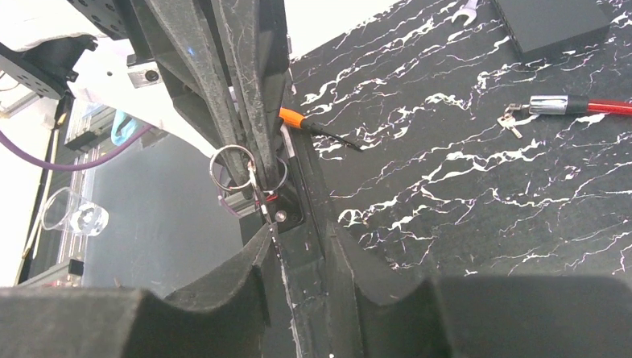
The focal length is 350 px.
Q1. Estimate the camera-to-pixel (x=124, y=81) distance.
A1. Somewhere near 0.42 meters.

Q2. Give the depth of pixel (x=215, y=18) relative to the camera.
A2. Somewhere near 0.12 meters.

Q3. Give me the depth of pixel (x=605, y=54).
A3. Its depth is about 0.46 meters.

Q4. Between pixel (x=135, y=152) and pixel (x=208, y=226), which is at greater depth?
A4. Pixel (x=135, y=152) is further away.

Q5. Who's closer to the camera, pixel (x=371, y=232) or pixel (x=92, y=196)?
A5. Pixel (x=371, y=232), I think.

